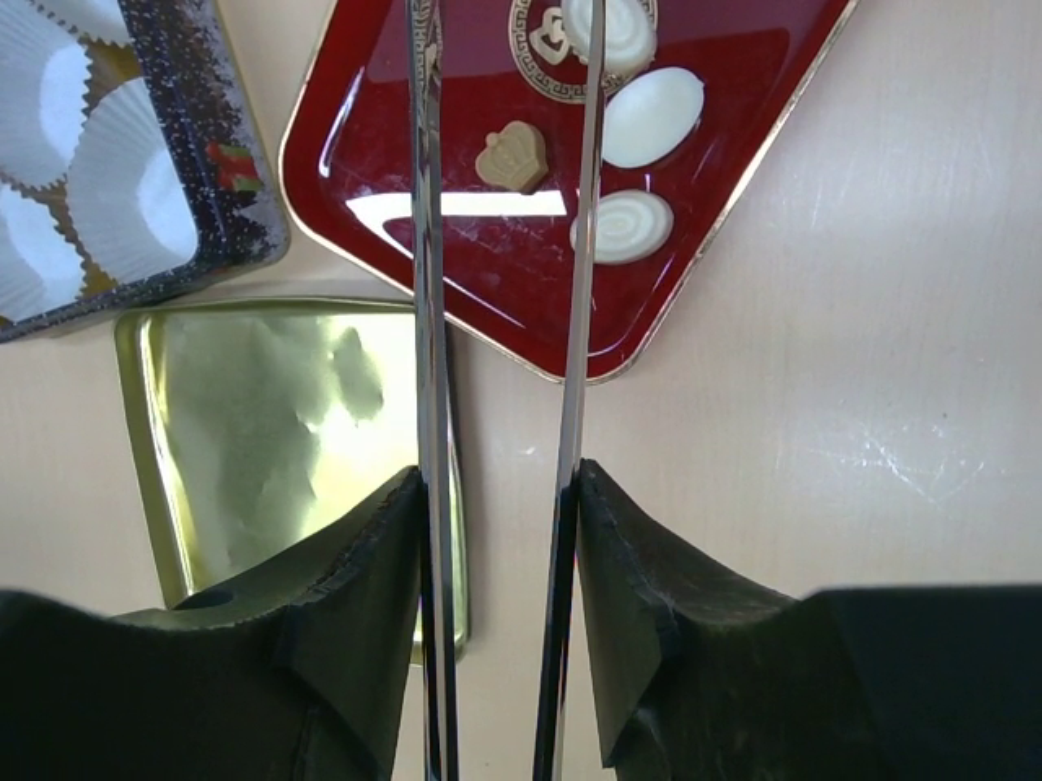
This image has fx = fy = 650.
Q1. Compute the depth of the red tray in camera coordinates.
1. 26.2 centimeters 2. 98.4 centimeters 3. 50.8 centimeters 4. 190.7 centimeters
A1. 1.

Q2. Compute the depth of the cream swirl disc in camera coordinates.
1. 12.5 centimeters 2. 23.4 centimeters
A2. 2.

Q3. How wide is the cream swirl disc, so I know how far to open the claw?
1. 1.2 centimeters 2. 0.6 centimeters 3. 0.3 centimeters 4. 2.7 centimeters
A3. 4.

